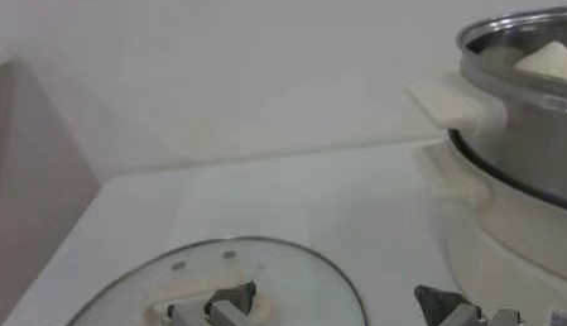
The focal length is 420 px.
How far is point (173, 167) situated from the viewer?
2.240ft

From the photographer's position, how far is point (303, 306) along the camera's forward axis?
379 mm

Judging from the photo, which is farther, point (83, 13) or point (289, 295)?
point (83, 13)

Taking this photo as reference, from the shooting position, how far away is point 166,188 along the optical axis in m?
0.613

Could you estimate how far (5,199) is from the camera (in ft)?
2.368

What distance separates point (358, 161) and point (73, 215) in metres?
0.489

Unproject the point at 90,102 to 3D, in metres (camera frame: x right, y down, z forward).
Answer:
(-0.282, -0.087, 0.644)

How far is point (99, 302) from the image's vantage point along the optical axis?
422mm

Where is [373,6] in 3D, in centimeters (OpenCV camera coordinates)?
(12.3, -21.2, 57.0)

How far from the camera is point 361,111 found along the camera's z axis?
0.637 metres

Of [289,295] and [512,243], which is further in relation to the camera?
[289,295]

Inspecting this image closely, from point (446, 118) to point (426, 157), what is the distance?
0.088 m

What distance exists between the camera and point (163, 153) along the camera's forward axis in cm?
67.7

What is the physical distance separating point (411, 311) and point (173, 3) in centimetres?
48.3

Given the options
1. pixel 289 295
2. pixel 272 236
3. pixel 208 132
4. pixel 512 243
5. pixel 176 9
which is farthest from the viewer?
pixel 208 132

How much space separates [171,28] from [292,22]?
0.165 meters

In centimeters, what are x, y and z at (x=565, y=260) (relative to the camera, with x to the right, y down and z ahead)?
(18.2, 6.3, 24.8)

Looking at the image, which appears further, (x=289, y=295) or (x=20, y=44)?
(x=20, y=44)

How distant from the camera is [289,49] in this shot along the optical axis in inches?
23.62

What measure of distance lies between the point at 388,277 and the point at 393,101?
0.314m

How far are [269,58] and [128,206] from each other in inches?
11.15

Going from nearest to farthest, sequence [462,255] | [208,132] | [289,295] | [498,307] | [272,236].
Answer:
[498,307], [462,255], [289,295], [272,236], [208,132]

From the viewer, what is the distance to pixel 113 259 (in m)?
0.488
